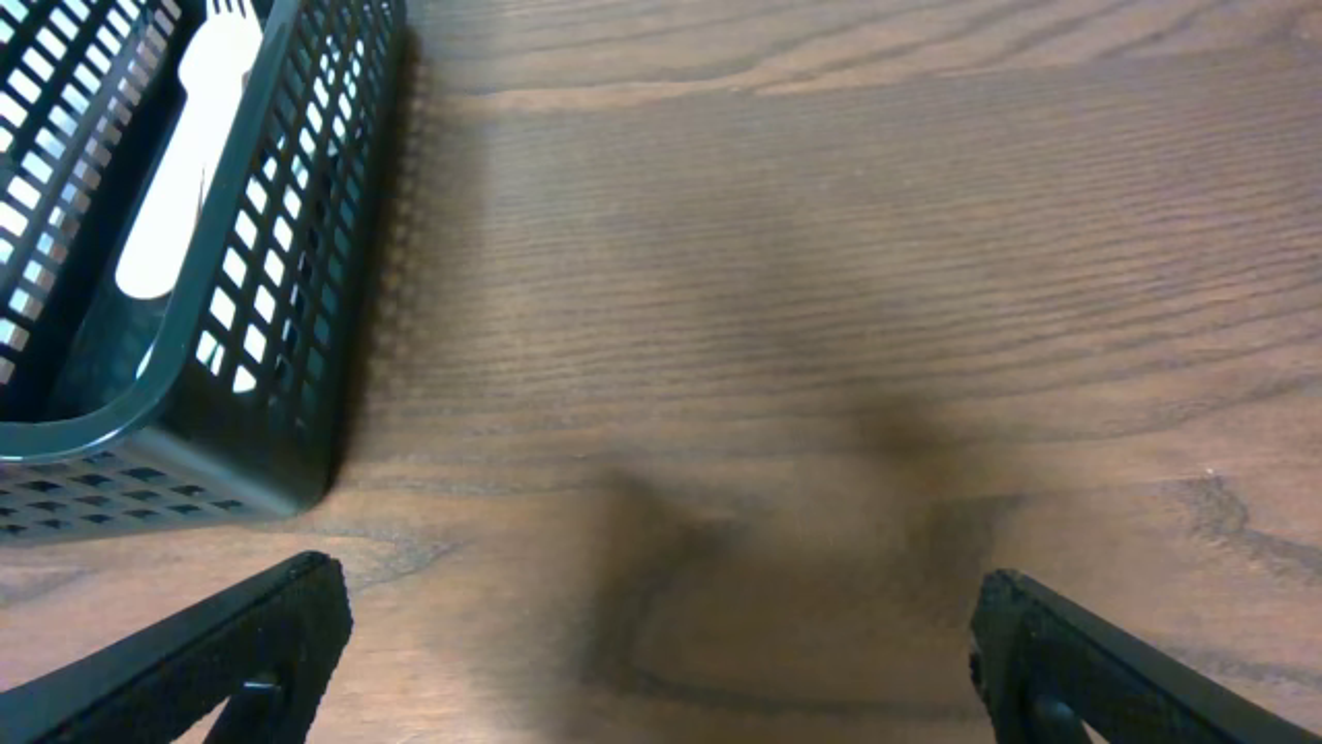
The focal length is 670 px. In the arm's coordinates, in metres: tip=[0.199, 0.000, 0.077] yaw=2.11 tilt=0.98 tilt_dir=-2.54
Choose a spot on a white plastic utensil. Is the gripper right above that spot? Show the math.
White plastic utensil: pixel (217, 60)
Where the gripper would land: (690, 687)
Offset right in the image ≈ -0.209 m
Offset up in the image ≈ 0.259 m
Image right, in the arm's axes = (cos(yaw), sin(yaw)) = (cos(2.11), sin(2.11)) = (-0.513, 0.858)
Image up, in the arm's axes = (-sin(yaw), cos(yaw)) = (-0.858, -0.513)
Move = offset right * image right + offset up * image up = -0.209 * (-0.513, 0.858) + 0.259 * (-0.858, -0.513) = (-0.115, -0.312) m
Target = tip + move = (0.199, 0.000) + (-0.115, -0.312) = (0.084, -0.312) m
Length of the move = sqrt((-0.115)^2 + (-0.312)^2) = 0.333 m
Lined up (within 0.02 m)? 0.333 >= 0.02, so no
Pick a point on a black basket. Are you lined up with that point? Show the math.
Black basket: pixel (172, 393)
Where the gripper would land: (690, 687)
Offset right in the image ≈ -0.101 m
Offset up in the image ≈ 0.048 m
Image right, in the arm's axes = (cos(yaw), sin(yaw)) = (cos(2.11), sin(2.11)) = (-0.513, 0.858)
Image up, in the arm's axes = (-sin(yaw), cos(yaw)) = (-0.858, -0.513)
Move = offset right * image right + offset up * image up = -0.101 * (-0.513, 0.858) + 0.048 * (-0.858, -0.513) = (0.011, -0.111) m
Target = tip + move = (0.199, 0.000) + (0.011, -0.111) = (0.210, -0.111) m
Length of the move = sqrt(0.011^2 + (-0.111)^2) = 0.112 m
Lined up (within 0.02 m)? 0.112 >= 0.02, so no
